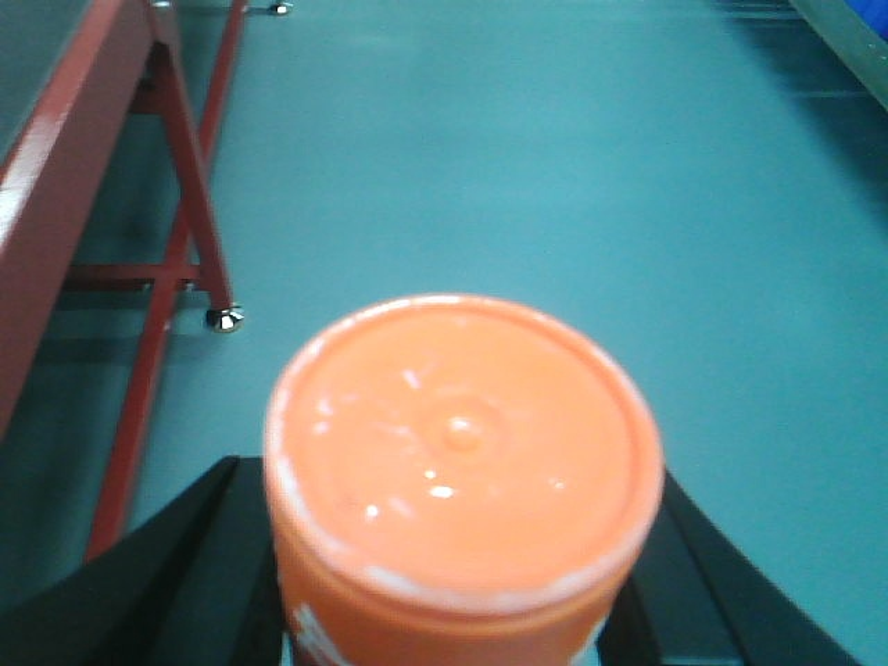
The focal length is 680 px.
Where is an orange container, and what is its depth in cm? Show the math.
Position in the image: (464, 458)
Edges: (267, 480), (661, 480)
Size in pixels = 661 − 267 = 394 px
Physical size ≈ 5.5 cm
Distance from the camera = focal length × physical size / size in pixels = 680 × 5.5 / 394 = 9.5 cm
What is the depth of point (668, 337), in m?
1.499
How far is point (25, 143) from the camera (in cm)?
60.6
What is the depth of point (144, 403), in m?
1.156
